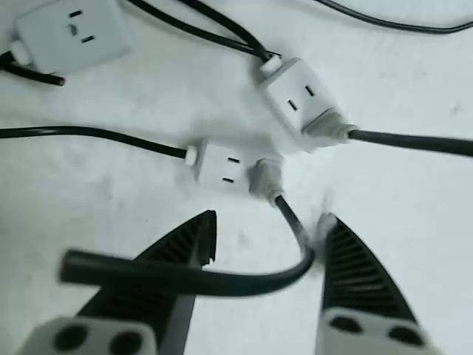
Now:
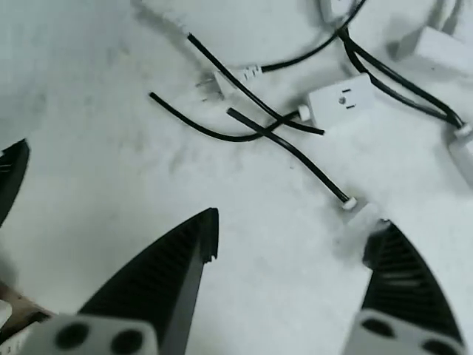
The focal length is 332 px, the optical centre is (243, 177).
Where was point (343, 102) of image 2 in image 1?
[74, 32]
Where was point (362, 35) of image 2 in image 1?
out of view
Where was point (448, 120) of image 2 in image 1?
[253, 53]
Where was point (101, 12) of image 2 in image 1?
out of view
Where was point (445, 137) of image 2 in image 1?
[254, 76]
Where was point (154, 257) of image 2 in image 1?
on the gripper
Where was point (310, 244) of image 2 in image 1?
[95, 231]
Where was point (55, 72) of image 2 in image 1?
out of view
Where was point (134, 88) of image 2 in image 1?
out of view
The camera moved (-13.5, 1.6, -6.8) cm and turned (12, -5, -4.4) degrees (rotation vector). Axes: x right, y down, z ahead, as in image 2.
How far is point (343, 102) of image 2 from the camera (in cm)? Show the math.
Match in image 1: (74, 32)
Lens distortion: small
Corrected for the turn = (74, 32) rotated by (-12, 5, 4.4) degrees = (127, 103)
Disparity in x = 127 - 343 = -216 px
Pixels from centre = 127 - 243 = -116 px
Depth = (focal length * move right - pixels from centre * move ahead) / disparity = (332 * (-13.5) - (-116) * (-6.8)) / (-216) = (-4482 - 788.8) / (-216) = -5270.8 / (-216) = 24.4 cm
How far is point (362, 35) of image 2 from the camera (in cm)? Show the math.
Match in image 1: out of view, so can't triangulate
Depth ~ 26.0 cm
